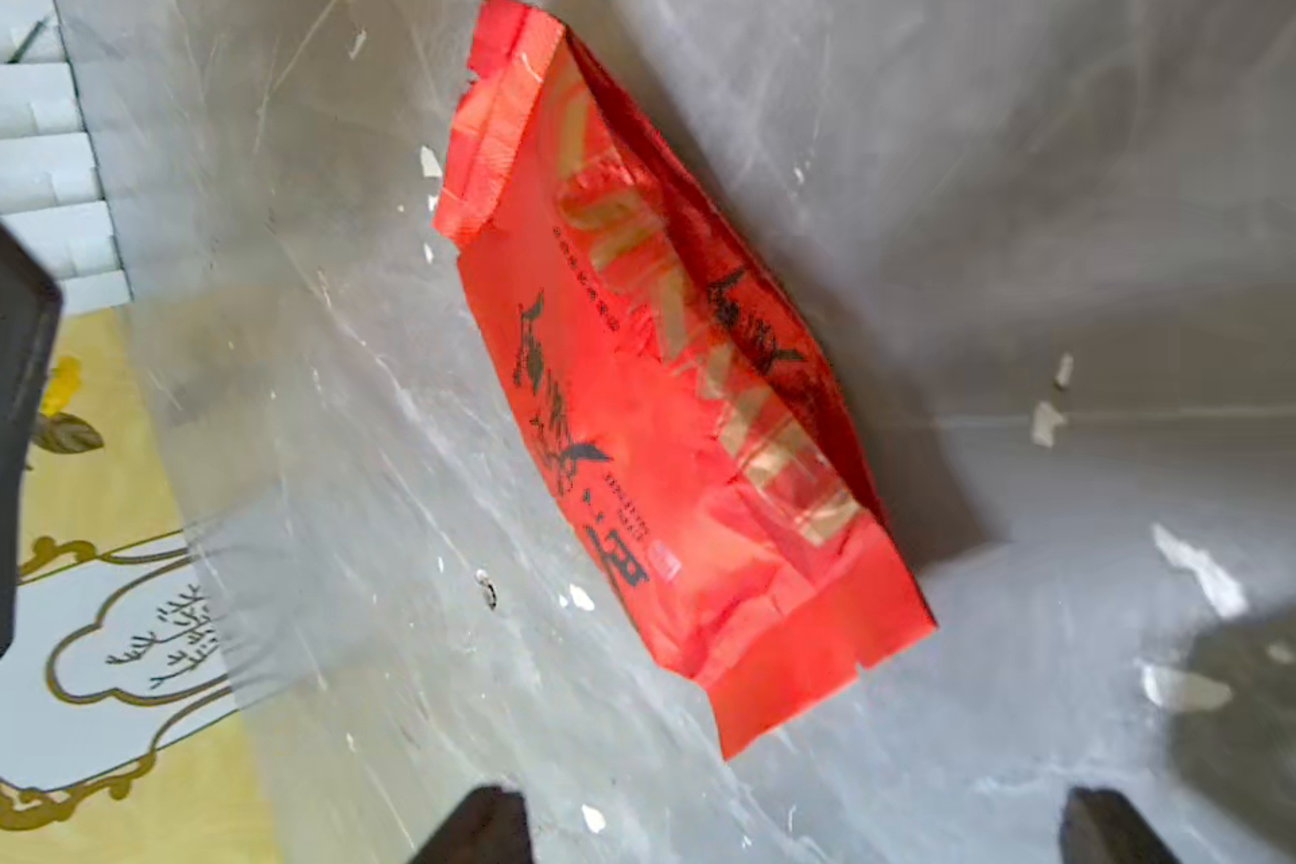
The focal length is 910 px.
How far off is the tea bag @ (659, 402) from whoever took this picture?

About 12.8 centimeters

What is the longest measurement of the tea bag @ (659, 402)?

About 10.3 centimeters

